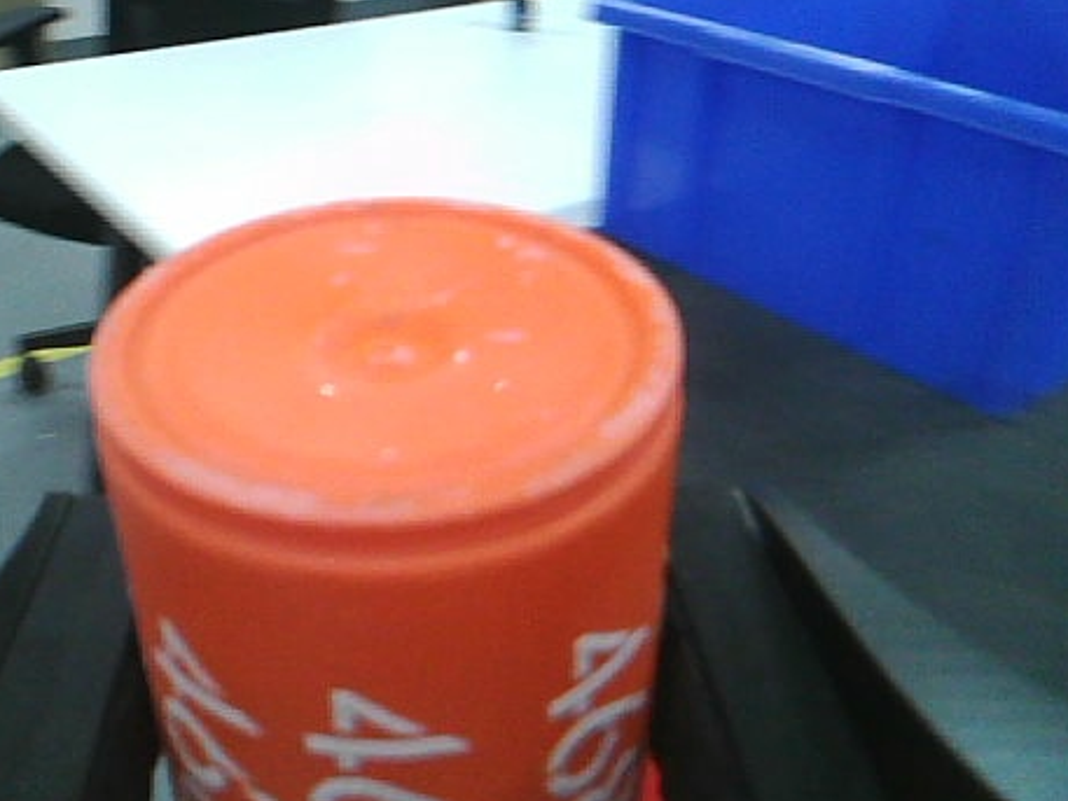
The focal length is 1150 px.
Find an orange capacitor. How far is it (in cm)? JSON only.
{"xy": [386, 524], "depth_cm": 7.1}
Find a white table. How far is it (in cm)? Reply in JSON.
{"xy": [323, 115], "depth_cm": 144.0}
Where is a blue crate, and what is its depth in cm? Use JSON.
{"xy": [856, 173], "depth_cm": 64.3}
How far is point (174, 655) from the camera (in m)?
0.082
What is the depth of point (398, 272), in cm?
9.3
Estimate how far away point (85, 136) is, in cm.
134.9
